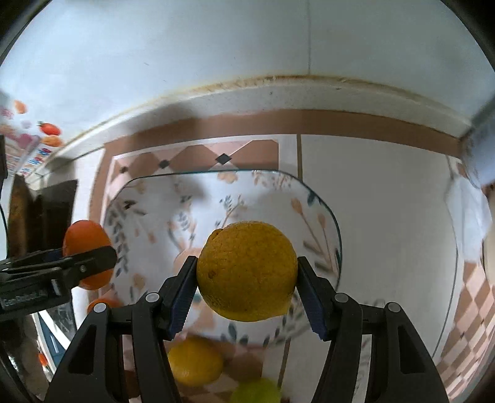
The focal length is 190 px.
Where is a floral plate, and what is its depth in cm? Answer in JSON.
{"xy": [160, 220], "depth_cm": 20.5}
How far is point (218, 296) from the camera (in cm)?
8.6
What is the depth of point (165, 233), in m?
0.20
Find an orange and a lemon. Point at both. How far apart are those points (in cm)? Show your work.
Orange: pixel (85, 235), depth ≈ 11.5 cm
Lemon: pixel (246, 270), depth ≈ 8.3 cm
Difference across the image ≈ 13.2 cm
Depth difference = 11.5 - 8.3 = 3.2 cm
Distance = √(difference across the image² + depth difference²) = √(13.2² + 3.2²) = 13.6 cm
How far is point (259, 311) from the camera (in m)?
0.08
